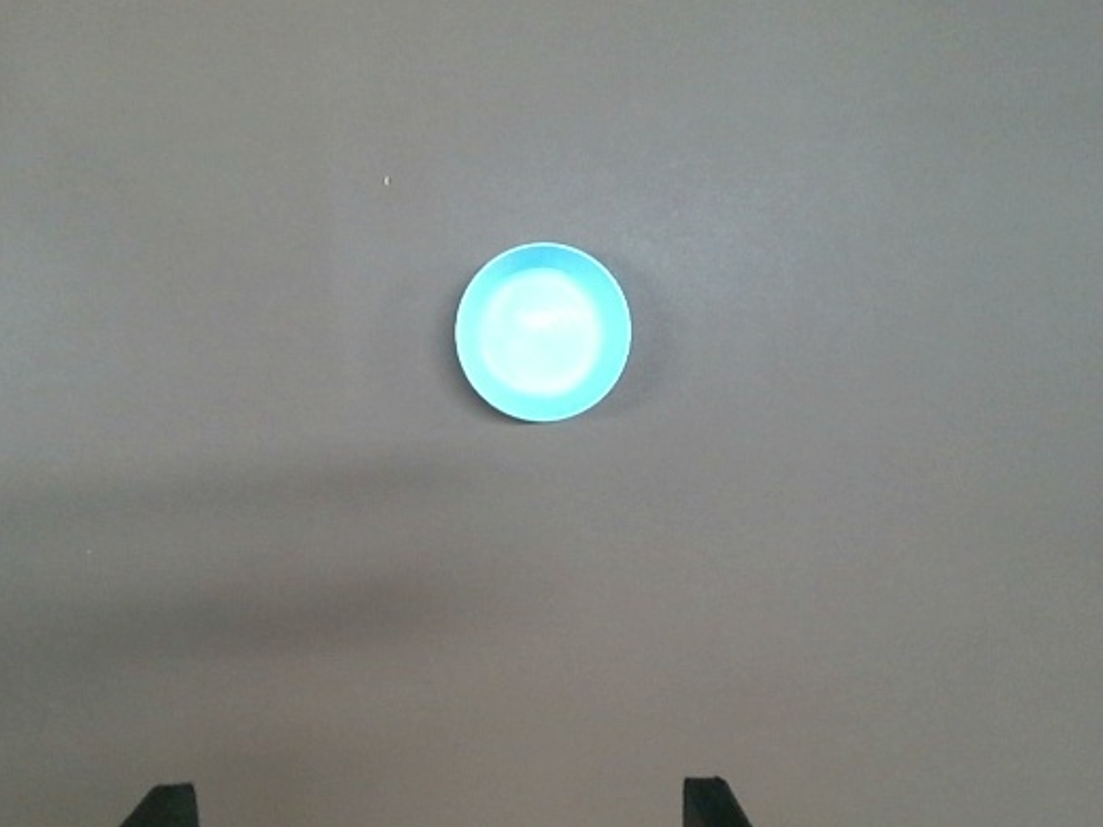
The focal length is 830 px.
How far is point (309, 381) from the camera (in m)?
0.607
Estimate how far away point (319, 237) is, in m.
0.588
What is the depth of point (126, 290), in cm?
59.5
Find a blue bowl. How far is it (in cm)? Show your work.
Pixel: (545, 326)
Edges: (542, 243), (542, 419)
Size in pixels = 419 - 243 = 176 px
Physical size ≈ 12.2 cm
Distance from the camera = focal length * physical size / size in pixels = 830 * 12.2 / 176 = 57.5 cm
